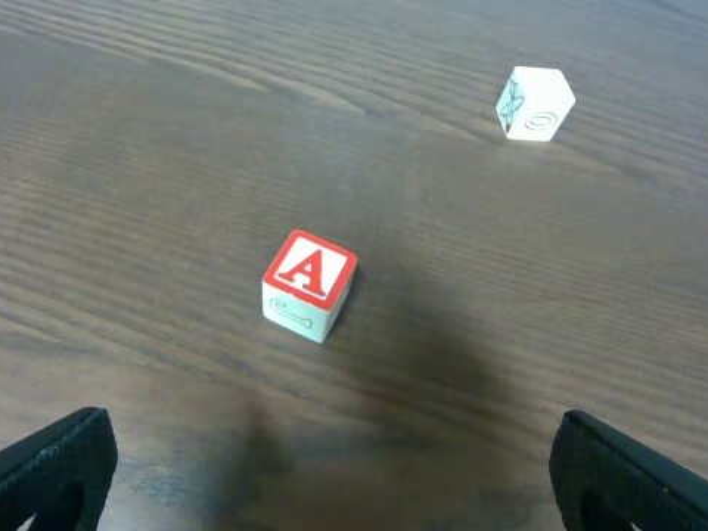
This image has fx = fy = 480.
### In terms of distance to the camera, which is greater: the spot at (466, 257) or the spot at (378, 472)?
spot at (466, 257)

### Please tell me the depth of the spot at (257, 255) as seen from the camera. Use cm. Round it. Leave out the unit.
23

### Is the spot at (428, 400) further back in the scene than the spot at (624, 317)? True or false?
False

